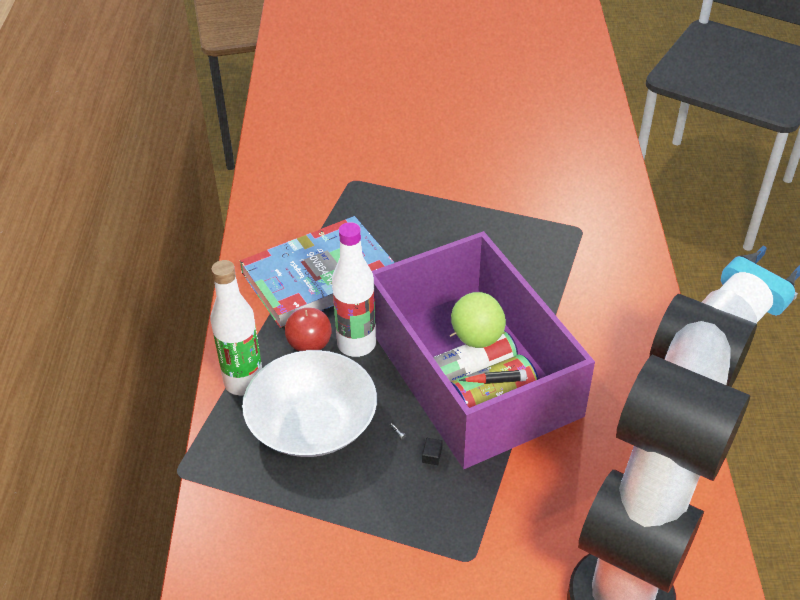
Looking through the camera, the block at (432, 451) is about 142 centimeters away.
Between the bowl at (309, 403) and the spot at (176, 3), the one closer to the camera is the bowl at (309, 403).
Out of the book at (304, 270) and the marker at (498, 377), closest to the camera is the marker.
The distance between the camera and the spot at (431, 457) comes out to 142 centimeters.
